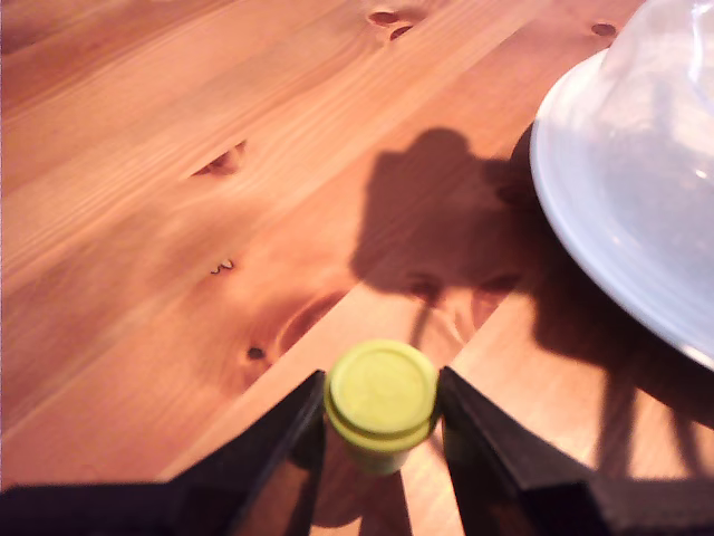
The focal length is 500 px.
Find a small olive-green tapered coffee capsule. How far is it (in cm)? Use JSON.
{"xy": [379, 403], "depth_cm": 12.0}
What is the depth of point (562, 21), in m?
0.308
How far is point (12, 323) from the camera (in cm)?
18.4
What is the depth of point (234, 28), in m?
0.292
